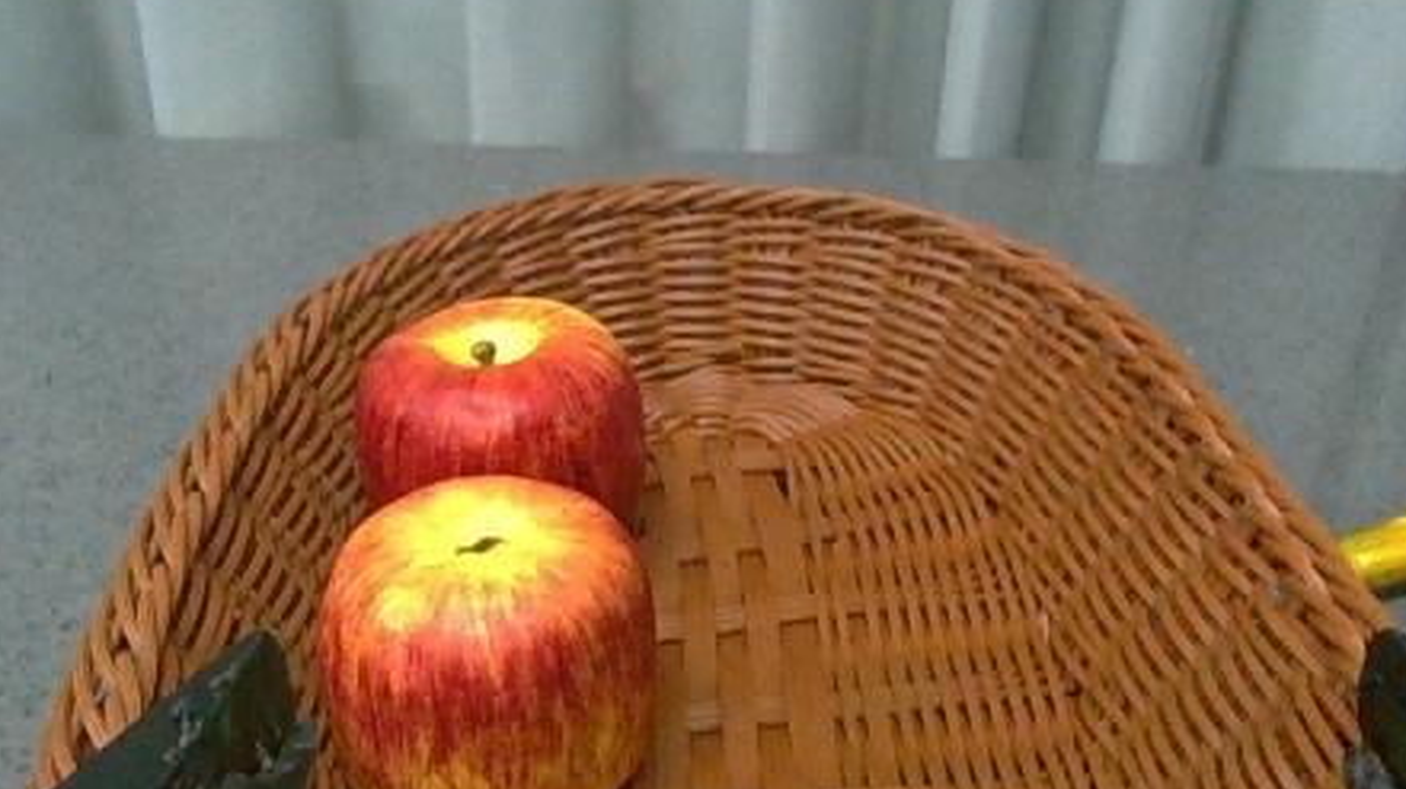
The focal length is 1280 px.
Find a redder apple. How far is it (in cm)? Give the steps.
Location: (503, 407)
Edge pixels: (355, 395), (642, 414)
Apparent size = sqrt((642 - 355)^2 + (414 - 395)^2) = 288 px
Actual size ≈ 6.8 cm
Depth = focal length * actual size / apparent size = 1280 * 6.8 / 288 = 30.2 cm
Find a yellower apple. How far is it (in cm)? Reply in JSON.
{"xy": [490, 662], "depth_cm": 22.6}
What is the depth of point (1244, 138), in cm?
67.3
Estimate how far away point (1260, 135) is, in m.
0.669
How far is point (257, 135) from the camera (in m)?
0.658
